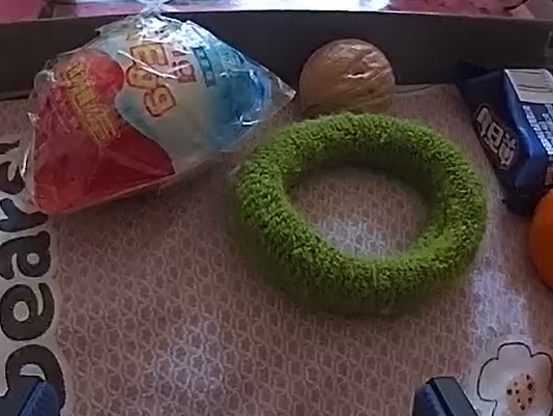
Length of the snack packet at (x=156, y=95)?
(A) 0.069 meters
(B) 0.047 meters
A

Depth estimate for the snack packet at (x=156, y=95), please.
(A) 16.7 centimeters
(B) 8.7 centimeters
A

